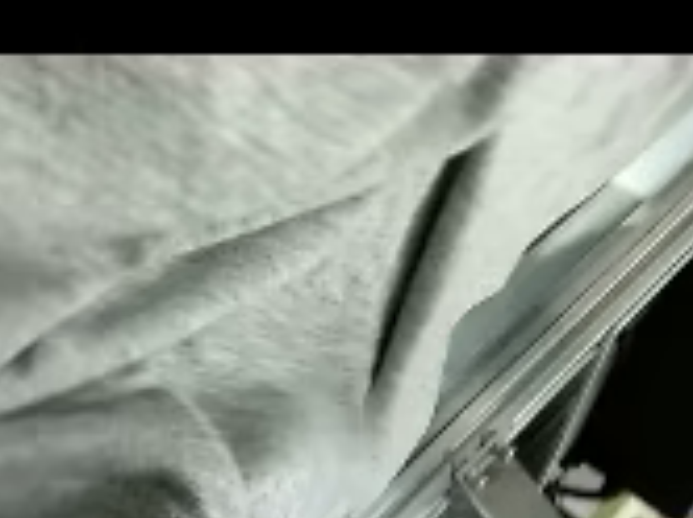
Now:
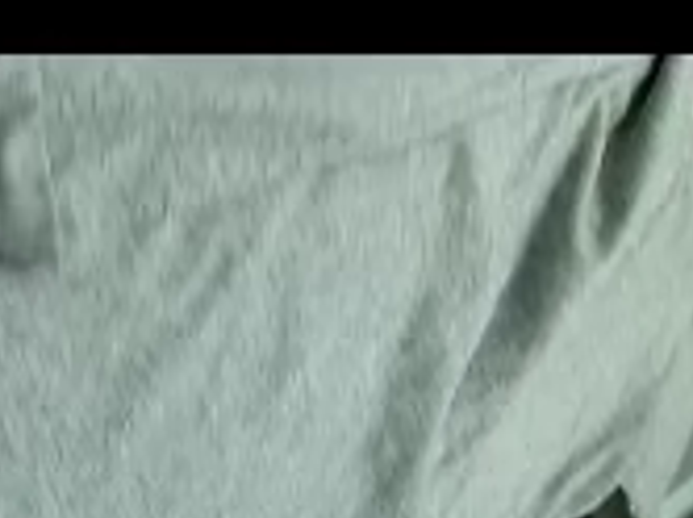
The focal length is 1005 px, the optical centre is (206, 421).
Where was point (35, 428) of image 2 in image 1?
out of view
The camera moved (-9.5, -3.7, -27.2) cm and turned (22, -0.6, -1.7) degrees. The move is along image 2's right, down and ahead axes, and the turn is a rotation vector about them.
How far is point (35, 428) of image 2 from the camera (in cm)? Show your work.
In image 1: out of view, so can't triangulate
Estimated depth ≈ 26.9 cm
